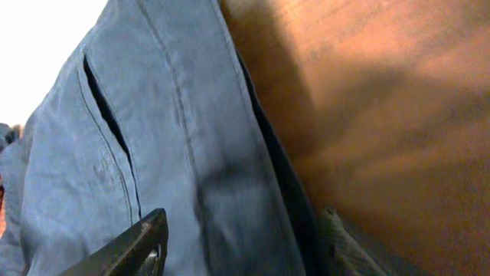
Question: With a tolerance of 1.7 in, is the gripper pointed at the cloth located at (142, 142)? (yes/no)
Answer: no

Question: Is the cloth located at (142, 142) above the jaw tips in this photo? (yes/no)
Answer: yes

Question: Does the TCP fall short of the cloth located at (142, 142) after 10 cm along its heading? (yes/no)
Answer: no

